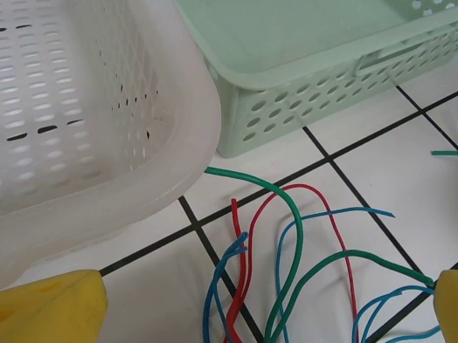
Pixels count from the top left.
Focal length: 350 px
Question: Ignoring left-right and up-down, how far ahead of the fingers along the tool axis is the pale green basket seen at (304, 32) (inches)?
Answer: 9.9 inches

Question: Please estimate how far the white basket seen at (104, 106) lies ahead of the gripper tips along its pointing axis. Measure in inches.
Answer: 5.7 inches

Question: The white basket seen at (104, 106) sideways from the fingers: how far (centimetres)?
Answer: Left: 10.6 centimetres

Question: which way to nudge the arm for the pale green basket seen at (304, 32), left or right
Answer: Right

